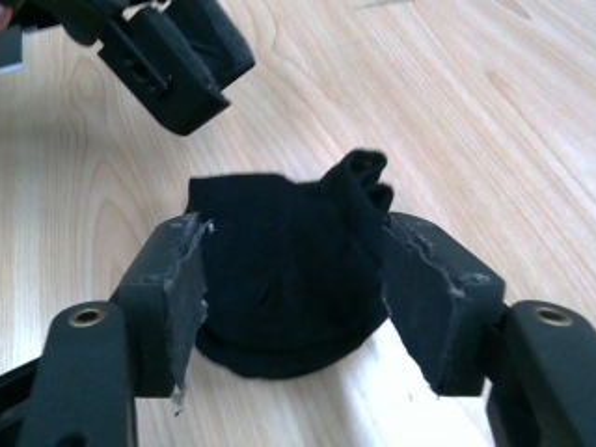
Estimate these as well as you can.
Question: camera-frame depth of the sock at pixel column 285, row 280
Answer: ~16.0 cm

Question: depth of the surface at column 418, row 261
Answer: ~8.6 cm

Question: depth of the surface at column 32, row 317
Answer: ~16.1 cm

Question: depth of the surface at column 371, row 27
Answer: ~26.7 cm

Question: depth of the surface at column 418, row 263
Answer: ~8.6 cm

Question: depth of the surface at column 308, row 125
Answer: ~22.0 cm

